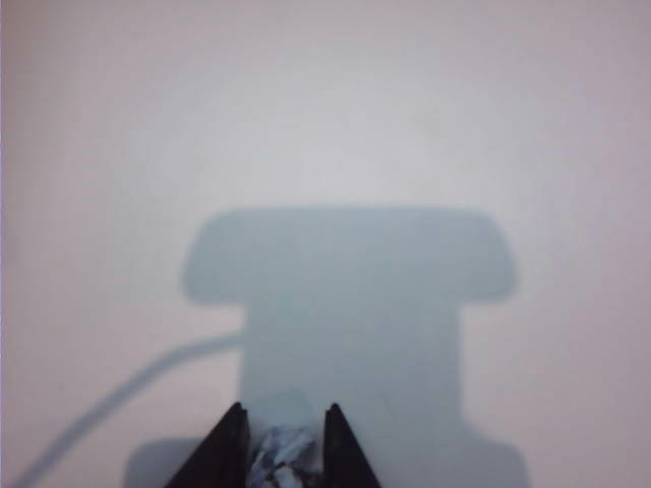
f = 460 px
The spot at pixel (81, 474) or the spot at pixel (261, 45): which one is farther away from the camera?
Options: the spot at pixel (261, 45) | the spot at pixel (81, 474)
the spot at pixel (261, 45)
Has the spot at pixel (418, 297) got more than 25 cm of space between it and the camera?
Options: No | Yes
No
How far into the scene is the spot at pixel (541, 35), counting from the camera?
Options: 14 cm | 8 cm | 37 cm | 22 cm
14 cm
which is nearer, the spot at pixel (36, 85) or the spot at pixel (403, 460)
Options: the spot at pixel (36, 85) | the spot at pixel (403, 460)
the spot at pixel (403, 460)
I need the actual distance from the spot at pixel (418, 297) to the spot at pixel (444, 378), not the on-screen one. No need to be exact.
2 cm.
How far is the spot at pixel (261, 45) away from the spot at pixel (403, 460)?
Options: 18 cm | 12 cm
12 cm
